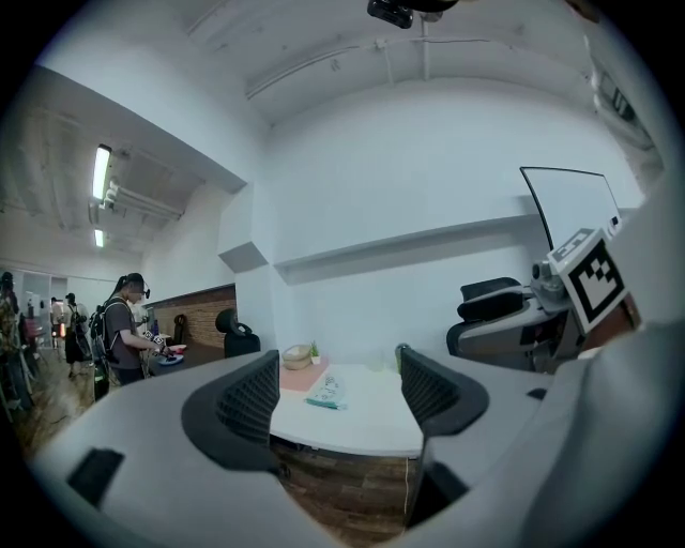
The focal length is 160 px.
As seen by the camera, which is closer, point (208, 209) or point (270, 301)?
point (270, 301)

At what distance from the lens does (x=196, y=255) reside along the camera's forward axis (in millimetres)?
1614

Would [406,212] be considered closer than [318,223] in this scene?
Yes

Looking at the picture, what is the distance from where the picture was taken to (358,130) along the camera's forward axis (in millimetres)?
983

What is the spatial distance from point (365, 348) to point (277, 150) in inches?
71.35

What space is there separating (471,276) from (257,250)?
137.6 centimetres

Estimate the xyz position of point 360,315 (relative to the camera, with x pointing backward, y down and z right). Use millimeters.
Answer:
(-1026, 279, 125)

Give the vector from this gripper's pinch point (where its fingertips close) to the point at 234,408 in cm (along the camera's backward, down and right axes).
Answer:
(6.7, -0.3, -4.7)

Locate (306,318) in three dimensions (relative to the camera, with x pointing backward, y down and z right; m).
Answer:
(-1.150, 0.339, -0.252)

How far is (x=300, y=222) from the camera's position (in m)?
1.051

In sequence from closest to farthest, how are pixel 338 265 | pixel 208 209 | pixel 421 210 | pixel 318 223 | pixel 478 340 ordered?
pixel 478 340 < pixel 421 210 < pixel 318 223 < pixel 338 265 < pixel 208 209

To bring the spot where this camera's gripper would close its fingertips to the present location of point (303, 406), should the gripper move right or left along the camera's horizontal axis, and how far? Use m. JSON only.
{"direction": "left", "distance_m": 0.162}

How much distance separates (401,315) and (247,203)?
1299 mm

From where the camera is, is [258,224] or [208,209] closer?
[258,224]

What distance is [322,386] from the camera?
0.635 meters

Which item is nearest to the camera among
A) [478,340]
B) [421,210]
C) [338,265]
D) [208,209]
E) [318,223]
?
[478,340]

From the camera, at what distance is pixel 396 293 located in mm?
965

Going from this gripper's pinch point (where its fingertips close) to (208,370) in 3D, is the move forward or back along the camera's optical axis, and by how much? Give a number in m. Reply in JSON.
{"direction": "back", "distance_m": 0.063}

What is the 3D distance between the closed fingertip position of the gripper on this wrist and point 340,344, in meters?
1.035

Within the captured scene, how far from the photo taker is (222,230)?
1.101 meters

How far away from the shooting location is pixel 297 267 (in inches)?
47.91

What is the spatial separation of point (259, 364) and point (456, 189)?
3.586ft

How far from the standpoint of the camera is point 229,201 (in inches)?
44.00

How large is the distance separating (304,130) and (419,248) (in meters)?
1.422

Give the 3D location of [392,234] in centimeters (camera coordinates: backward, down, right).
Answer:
(-84.3, -20.5, 27.9)

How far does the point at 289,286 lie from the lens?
4.019ft

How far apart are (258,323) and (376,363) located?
0.851m
